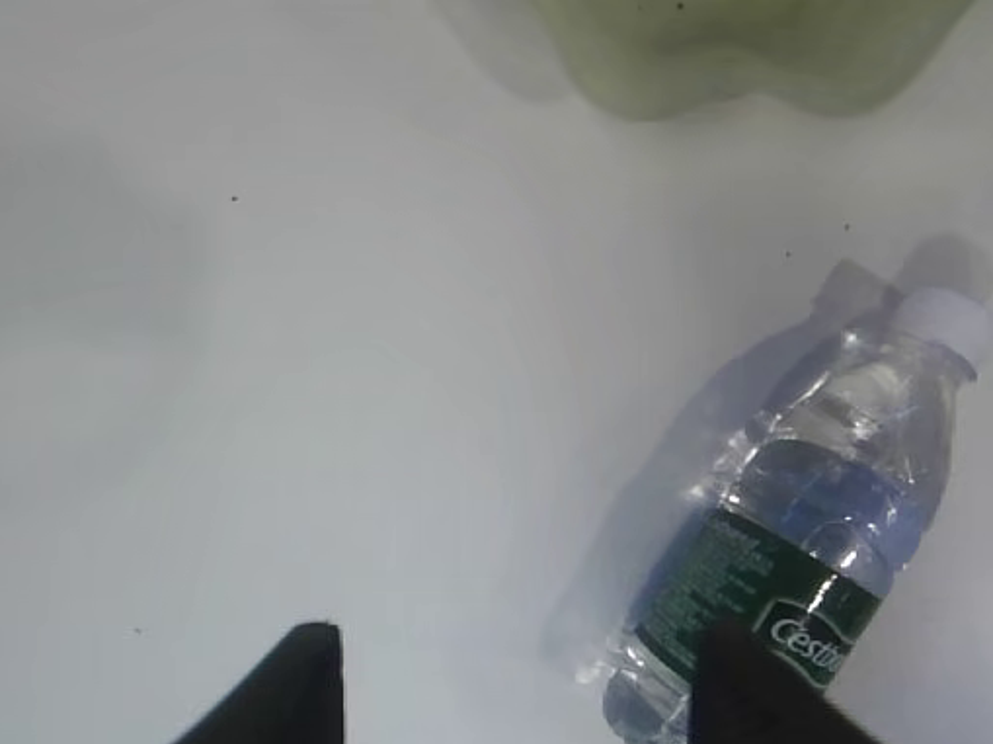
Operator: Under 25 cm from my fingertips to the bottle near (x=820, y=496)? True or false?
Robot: True
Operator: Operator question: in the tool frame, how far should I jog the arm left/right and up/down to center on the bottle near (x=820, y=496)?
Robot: Right: 9.5 cm; down: 5.1 cm
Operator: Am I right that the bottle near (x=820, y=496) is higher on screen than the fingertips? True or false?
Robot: True
